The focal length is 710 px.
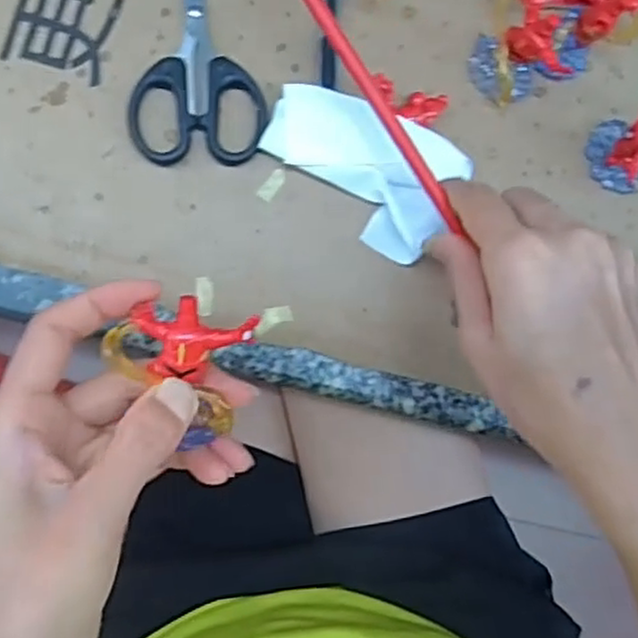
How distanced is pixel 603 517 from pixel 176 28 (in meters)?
0.29

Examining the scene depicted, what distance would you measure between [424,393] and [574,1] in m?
0.22

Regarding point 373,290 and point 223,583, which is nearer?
point 373,290

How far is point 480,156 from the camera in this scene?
1.198 ft

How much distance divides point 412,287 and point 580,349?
0.12m

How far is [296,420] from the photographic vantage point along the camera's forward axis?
512 millimetres

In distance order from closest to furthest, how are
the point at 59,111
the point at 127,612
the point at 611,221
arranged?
the point at 59,111, the point at 611,221, the point at 127,612

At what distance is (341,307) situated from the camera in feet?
1.16

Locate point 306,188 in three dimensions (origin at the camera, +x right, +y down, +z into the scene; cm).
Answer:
(-0.6, -6.6, 34.9)

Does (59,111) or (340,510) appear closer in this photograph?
(59,111)

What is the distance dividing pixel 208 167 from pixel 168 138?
0.02 meters

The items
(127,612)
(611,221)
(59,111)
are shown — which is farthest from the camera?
(127,612)

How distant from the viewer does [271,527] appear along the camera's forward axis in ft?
1.70

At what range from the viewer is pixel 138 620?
0.50 metres

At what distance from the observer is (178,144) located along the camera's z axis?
1.098ft

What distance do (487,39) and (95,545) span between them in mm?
300

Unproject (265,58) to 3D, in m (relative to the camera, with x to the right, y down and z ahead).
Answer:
(-0.027, -0.133, 0.352)

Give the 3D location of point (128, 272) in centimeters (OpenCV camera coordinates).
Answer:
(-9.2, -2.3, 33.9)

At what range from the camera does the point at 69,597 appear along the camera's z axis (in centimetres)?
22.4

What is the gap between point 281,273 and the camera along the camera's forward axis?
350 millimetres

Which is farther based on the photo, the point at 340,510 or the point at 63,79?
the point at 340,510

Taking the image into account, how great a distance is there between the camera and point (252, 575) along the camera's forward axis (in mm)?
517

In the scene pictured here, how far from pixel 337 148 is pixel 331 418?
23.1 cm
